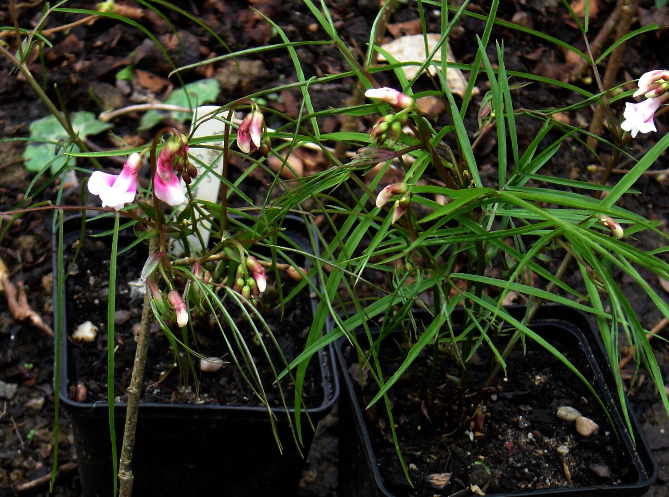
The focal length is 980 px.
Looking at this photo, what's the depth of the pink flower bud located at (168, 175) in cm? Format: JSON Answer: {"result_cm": 31.8}
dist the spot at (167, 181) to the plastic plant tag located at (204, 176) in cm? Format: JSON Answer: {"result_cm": 12.3}
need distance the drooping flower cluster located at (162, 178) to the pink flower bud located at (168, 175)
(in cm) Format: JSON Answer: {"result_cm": 0.2}
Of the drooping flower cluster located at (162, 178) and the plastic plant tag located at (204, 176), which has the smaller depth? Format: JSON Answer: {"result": "drooping flower cluster"}
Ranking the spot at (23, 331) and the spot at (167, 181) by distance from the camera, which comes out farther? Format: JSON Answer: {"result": "spot at (23, 331)"}
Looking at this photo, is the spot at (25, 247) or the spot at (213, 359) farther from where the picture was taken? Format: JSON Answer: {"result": "spot at (25, 247)"}
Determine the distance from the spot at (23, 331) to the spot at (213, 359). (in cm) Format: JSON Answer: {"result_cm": 12.9}
